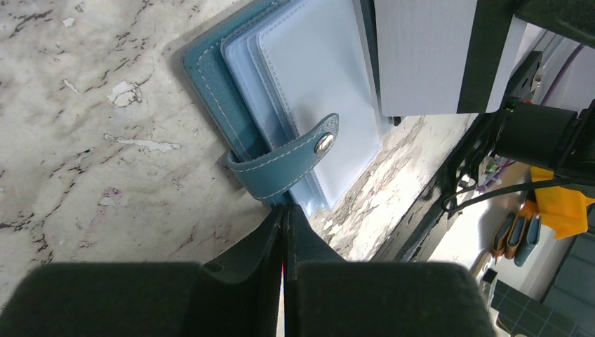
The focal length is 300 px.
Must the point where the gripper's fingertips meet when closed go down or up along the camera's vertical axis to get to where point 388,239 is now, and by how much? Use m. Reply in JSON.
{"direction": "down", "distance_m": 0.040}

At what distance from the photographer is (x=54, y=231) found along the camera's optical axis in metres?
0.091

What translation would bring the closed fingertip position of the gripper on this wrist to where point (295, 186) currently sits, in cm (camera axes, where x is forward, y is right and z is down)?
(-1.2, 0.5, -1.2)

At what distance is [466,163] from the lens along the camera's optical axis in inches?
12.09

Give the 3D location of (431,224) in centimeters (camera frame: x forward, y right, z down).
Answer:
(32.0, 13.9, 5.5)

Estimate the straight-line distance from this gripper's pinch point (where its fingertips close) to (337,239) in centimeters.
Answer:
7.1

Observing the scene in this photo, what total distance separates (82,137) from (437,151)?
0.258 m

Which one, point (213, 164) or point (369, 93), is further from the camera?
point (369, 93)

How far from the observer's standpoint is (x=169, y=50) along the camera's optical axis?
3.72 inches

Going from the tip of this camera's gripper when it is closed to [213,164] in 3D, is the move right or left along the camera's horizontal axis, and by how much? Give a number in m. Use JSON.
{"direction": "left", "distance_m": 0.027}

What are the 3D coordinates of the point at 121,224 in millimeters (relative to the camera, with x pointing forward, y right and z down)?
(104, -62, 18)

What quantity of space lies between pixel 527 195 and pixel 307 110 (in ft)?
2.390

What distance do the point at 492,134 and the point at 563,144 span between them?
59 mm

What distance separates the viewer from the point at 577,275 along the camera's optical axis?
1.821 meters

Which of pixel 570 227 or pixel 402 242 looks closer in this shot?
pixel 402 242

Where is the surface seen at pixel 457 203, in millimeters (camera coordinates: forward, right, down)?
(337, 175, 35)

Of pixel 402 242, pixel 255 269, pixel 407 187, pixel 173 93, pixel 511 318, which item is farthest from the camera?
pixel 511 318

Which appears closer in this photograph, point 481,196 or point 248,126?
point 248,126

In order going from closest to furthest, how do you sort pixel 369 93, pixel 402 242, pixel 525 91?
pixel 369 93 → pixel 402 242 → pixel 525 91

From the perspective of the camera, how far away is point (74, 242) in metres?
0.096

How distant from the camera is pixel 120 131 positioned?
93 millimetres

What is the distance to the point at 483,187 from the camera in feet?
1.311

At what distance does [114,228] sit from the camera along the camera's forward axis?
0.103 metres

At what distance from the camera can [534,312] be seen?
5.848 feet

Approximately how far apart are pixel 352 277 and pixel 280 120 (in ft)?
0.296

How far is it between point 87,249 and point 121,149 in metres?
0.035

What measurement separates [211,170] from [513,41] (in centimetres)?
12.7
